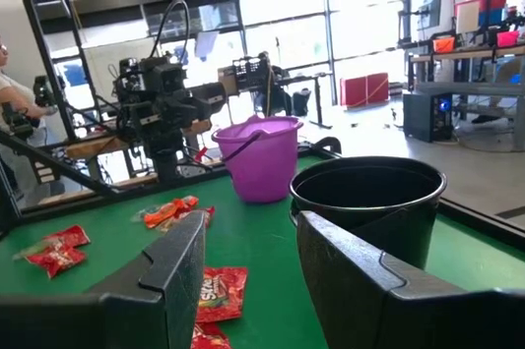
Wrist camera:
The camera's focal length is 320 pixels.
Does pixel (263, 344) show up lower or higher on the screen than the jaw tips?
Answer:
lower
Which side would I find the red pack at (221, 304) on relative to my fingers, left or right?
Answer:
left
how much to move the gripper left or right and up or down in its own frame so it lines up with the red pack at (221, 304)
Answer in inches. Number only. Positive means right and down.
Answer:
-0.7, 7.5
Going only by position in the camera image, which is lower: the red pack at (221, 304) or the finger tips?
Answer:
the red pack at (221, 304)
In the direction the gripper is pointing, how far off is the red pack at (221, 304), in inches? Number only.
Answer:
6.7
